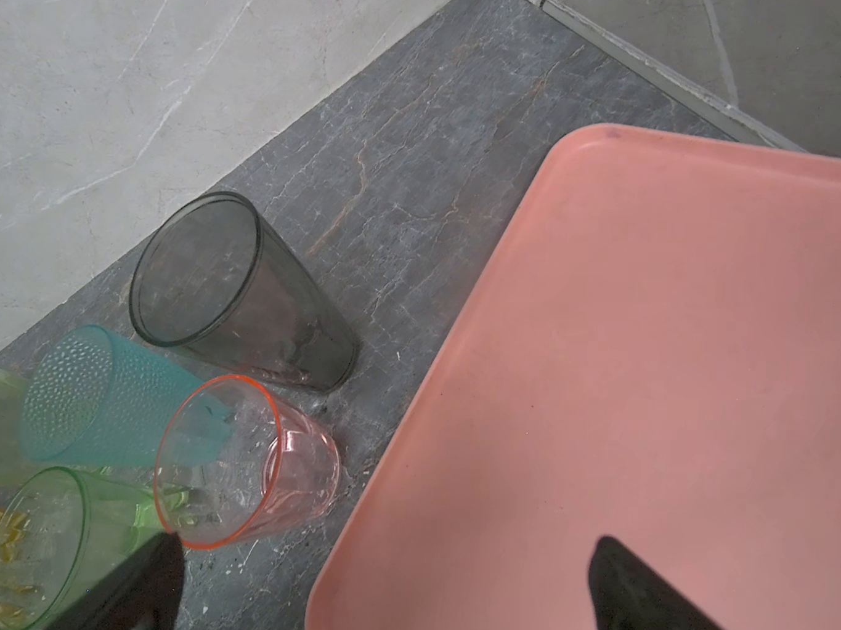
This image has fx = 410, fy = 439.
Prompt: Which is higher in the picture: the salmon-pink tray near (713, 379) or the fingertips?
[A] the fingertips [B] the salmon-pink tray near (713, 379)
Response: B

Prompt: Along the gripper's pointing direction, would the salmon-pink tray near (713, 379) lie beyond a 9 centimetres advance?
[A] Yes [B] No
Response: A

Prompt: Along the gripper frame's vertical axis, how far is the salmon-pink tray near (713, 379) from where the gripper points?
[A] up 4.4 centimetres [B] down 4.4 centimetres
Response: B

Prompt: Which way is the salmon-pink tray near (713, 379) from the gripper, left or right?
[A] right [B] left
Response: A

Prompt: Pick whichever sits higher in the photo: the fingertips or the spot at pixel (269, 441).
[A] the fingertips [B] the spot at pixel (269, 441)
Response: B

